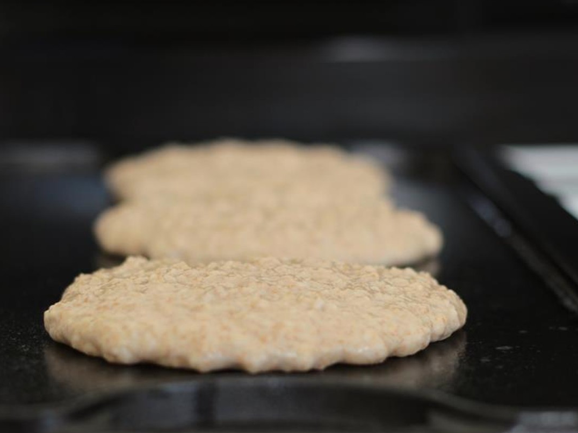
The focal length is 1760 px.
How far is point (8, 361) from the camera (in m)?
0.54
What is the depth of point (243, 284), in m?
0.56
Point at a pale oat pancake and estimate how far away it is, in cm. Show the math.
Location: (253, 315)
Edge pixels: (44, 315), (465, 312)
Apparent span = √((465 − 44)² + (315 − 312)²) = 421 px
Actual span ≈ 13.0 cm
Depth = focal length × actual span ÷ apparent span = 1760 × 13.0 ÷ 421 = 54.3 cm
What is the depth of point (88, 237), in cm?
70.5
